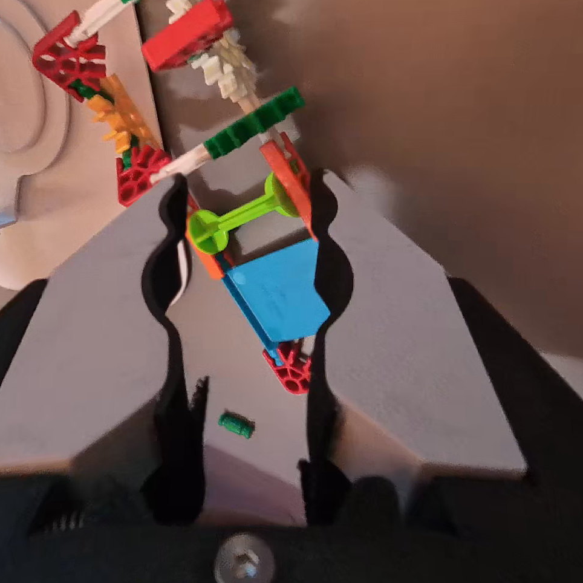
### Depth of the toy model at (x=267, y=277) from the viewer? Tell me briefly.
Depth: 7.7 inches.

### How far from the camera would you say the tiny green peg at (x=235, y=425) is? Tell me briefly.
9.7 inches or so.

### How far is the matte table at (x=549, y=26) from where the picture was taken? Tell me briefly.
It's 5.0 inches away.

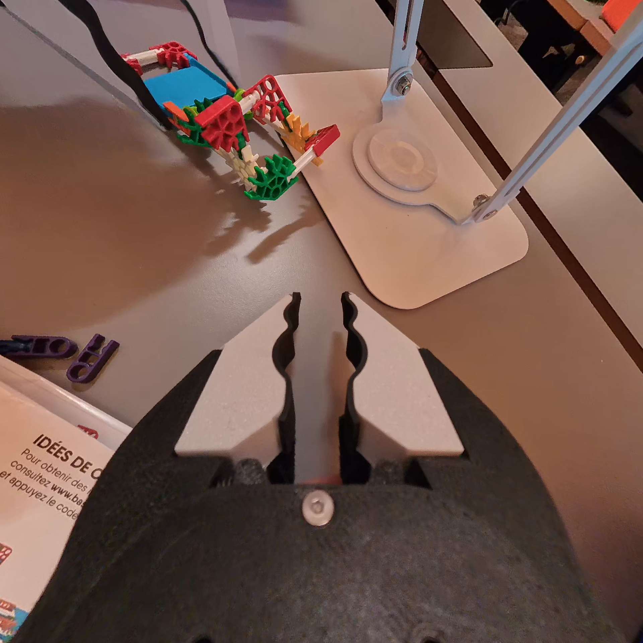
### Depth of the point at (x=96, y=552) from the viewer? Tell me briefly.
Depth: 1.8 inches.

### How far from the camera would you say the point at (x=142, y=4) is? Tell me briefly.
8.8 inches or so.

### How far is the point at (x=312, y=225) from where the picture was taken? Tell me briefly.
It's 7.5 inches away.

